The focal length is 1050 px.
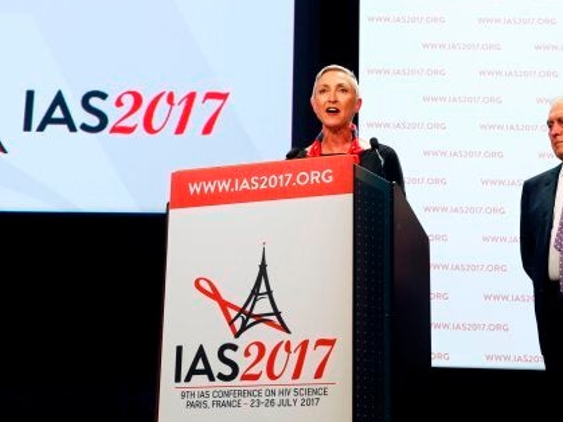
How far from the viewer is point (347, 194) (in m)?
2.06

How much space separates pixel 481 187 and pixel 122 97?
5.42ft

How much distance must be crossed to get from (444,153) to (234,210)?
2.76 meters

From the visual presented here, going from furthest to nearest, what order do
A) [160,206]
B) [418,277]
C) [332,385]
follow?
[160,206], [418,277], [332,385]

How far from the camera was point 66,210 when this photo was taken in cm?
452

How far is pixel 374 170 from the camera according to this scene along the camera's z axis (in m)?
3.15

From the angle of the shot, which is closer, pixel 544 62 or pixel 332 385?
pixel 332 385

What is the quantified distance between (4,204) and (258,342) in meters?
2.72

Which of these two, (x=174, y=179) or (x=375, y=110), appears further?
(x=375, y=110)

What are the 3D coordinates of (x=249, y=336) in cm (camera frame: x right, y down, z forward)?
(-6, 25, 209)

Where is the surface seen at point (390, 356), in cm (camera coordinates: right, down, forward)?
(21, 29, 206)

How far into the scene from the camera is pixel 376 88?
4865 mm

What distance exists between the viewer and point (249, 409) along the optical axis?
2.07 m

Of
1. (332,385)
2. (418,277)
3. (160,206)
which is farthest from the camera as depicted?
(160,206)

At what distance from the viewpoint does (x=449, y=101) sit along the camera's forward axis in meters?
4.83

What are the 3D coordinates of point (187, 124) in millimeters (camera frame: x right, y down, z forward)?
(-410, -378, 4570)

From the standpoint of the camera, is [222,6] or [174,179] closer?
[174,179]

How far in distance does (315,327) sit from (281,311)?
8cm

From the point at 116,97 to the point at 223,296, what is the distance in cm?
264

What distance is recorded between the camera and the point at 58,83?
15.2ft

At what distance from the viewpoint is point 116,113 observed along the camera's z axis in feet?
15.1

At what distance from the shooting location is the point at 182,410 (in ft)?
6.96

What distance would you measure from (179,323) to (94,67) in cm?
269
